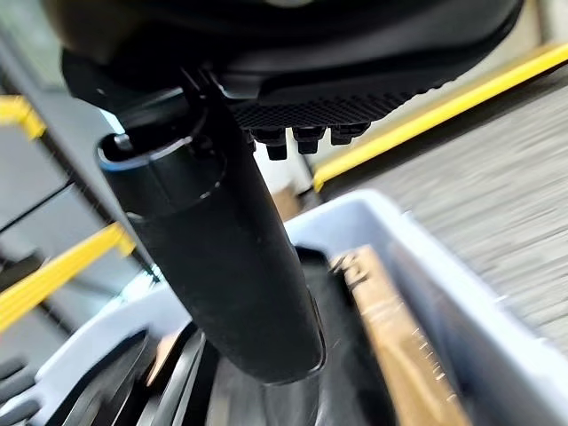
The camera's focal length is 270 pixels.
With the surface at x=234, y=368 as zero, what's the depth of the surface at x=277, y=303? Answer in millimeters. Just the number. -196
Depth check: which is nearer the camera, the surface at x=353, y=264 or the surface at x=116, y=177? surface at x=116, y=177
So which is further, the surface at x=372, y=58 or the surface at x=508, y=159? surface at x=508, y=159
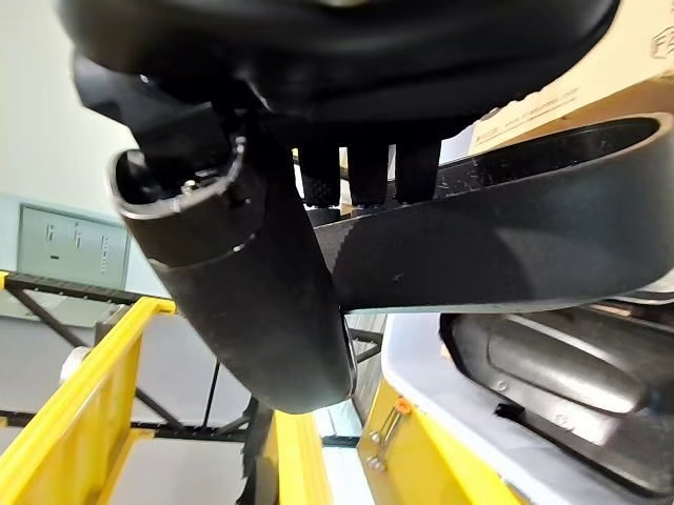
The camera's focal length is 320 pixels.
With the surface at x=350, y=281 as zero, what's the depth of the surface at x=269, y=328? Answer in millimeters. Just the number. -27
